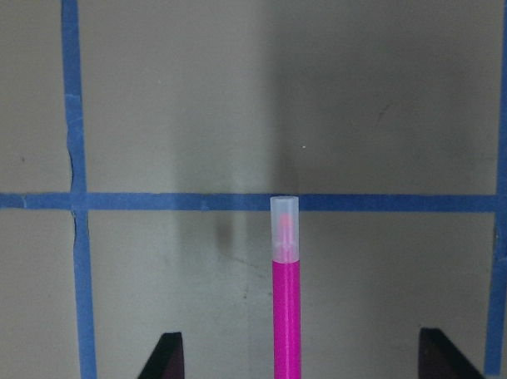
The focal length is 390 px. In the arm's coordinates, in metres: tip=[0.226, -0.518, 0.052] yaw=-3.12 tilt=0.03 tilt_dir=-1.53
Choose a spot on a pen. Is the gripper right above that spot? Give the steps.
Pen: at (284, 207)
Where the gripper would land: (292, 297)
Error right in the picture ≈ -0.003 m
Error up in the picture ≈ 0.051 m
Picture right, in the arm's axes = (cos(yaw), sin(yaw)) = (cos(-3.12), sin(-3.12)) = (-1.000, -0.022)
Picture up, in the arm's axes = (-sin(yaw), cos(yaw)) = (0.022, -1.000)
Move = error right × picture right + error up × picture up = -0.003 × (-1.000, -0.022) + 0.051 × (0.022, -1.000) = (0.004, -0.051) m
Target = tip + move = (0.226, -0.518) + (0.004, -0.051) = (0.230, -0.569) m
Distance to move = √(0.004² + (-0.051)²) = 0.051 m
Lined up (within 0.02 m)? 0.051 ≥ 0.02, so no
